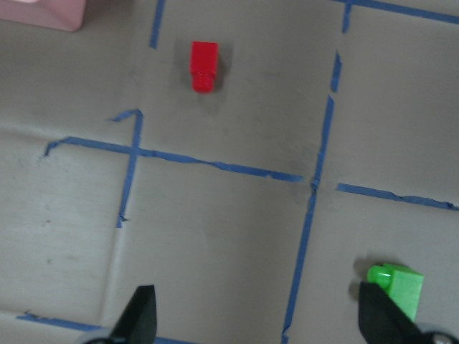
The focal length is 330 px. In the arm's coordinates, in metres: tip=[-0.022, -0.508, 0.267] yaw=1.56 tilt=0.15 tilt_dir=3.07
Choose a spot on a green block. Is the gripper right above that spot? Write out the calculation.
Green block: at (402, 283)
Where the gripper would land: (239, 223)
Offset right in the picture ≈ 0.197 m
Offset up in the picture ≈ -0.074 m
Picture right, in the arm's axes = (cos(yaw), sin(yaw)) = (cos(1.56), sin(1.56)) = (0.011, 1.000)
Picture up, in the arm's axes = (-sin(yaw), cos(yaw)) = (-1.000, 0.011)
Move = offset right · picture right + offset up · picture up = 0.197 · (0.011, 1.000) + (-0.074) · (-1.000, 0.011) = (0.076, 0.196) m
New position = tip + move = (-0.022, -0.508) + (0.076, 0.196) = (0.054, -0.312) m
Length of the move = √(0.076² + 0.196²) = 0.210 m
Lined up (within 0.02 m)? 0.210 ≥ 0.02, so no
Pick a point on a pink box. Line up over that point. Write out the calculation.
Pink box: at (62, 14)
Where the gripper would land: (239, 223)
Offset right in the picture ≈ -0.196 m
Offset up in the picture ≈ 0.248 m
Picture right, in the arm's axes = (cos(yaw), sin(yaw)) = (cos(1.56), sin(1.56)) = (0.011, 1.000)
Picture up, in the arm's axes = (-sin(yaw), cos(yaw)) = (-1.000, 0.011)
Move = offset right · picture right + offset up · picture up = -0.196 · (0.011, 1.000) + 0.248 · (-1.000, 0.011) = (-0.250, -0.193) m
New position = tip + move = (-0.022, -0.508) + (-0.250, -0.193) = (-0.272, -0.701) m
Length of the move = √((-0.250)² + (-0.193)²) = 0.316 m
Lined up before moving (within 0.02 m)? 0.316 ≥ 0.02, so no
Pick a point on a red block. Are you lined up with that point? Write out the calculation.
Red block: at (204, 51)
Where the gripper would land: (239, 223)
Offset right in the picture ≈ -0.037 m
Offset up in the picture ≈ 0.210 m
Picture right, in the arm's axes = (cos(yaw), sin(yaw)) = (cos(1.56), sin(1.56)) = (0.011, 1.000)
Picture up, in the arm's axes = (-sin(yaw), cos(yaw)) = (-1.000, 0.011)
Move = offset right · picture right + offset up · picture up = -0.037 · (0.011, 1.000) + 0.210 · (-1.000, 0.011) = (-0.210, -0.035) m
New position = tip + move = (-0.022, -0.508) + (-0.210, -0.035) = (-0.232, -0.543) m
Length of the move = √((-0.210)² + (-0.035)²) = 0.213 m
Lined up (within 0.02 m)? 0.213 ≥ 0.02, so no
